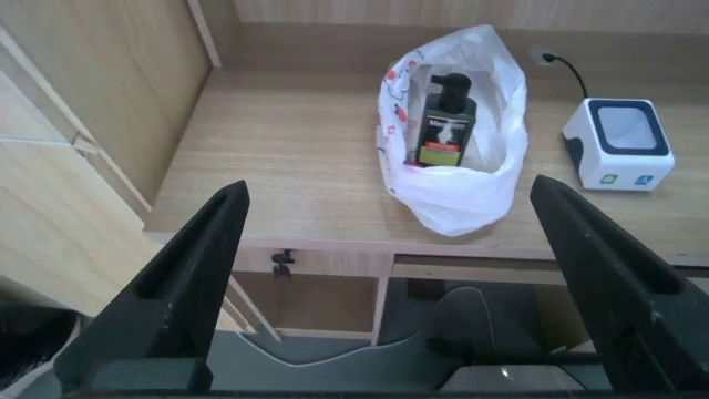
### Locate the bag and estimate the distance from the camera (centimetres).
x=454, y=133, 45 cm

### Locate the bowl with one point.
I can't spot any bowl.

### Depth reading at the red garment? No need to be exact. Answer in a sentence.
I don't see a red garment.

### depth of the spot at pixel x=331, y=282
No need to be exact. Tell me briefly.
Approximately 104 cm.

